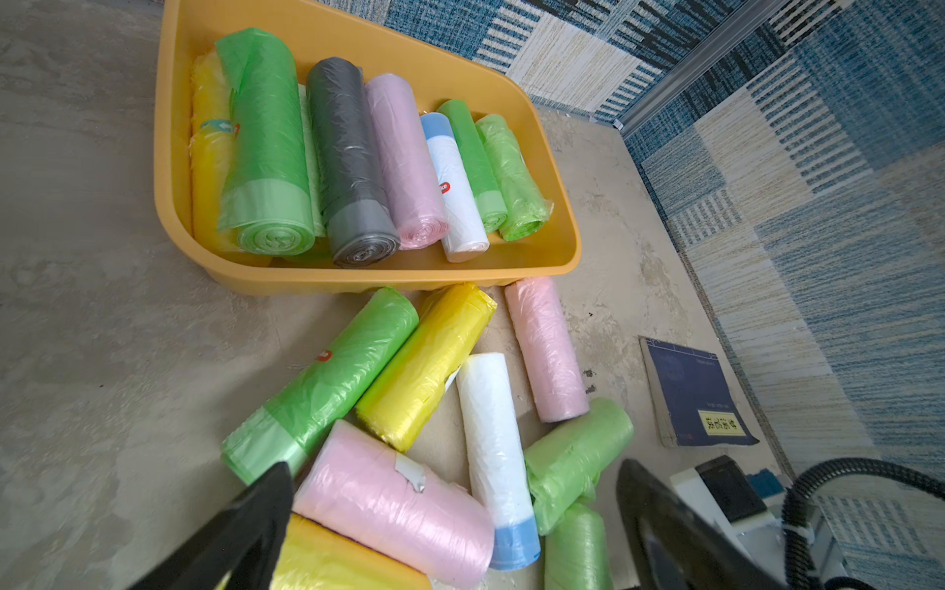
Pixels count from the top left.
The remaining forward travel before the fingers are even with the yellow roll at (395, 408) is 10.4cm.
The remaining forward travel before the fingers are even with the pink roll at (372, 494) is 6.0cm.
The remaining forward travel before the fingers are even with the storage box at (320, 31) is 29.8cm.
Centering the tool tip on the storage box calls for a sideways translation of 12.2cm left.
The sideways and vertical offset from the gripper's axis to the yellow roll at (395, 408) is 4.2cm left and 8.4cm down.
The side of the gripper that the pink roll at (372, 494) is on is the left.
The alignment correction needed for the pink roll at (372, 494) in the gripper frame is 5.0cm left and 10.3cm down.
